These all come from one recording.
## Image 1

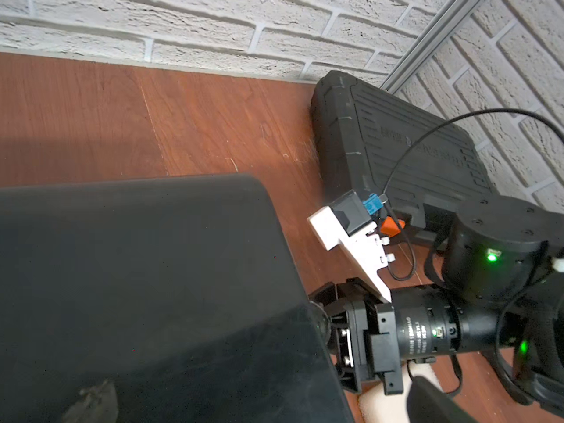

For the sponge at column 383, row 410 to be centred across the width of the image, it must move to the left.
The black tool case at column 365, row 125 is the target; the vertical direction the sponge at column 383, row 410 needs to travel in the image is up.
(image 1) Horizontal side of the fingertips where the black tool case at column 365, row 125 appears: right
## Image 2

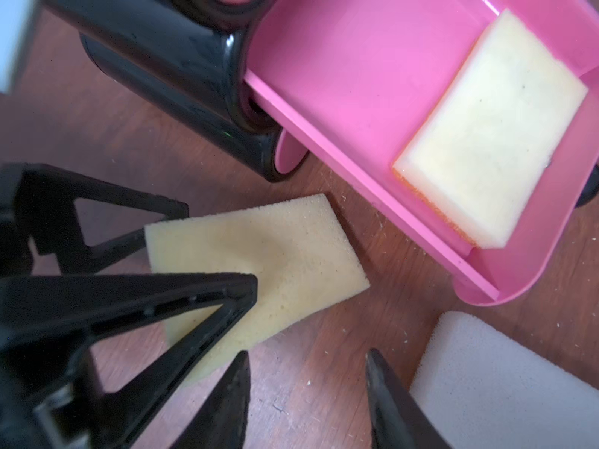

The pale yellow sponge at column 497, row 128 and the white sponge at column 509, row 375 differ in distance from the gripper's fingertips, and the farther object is the pale yellow sponge.
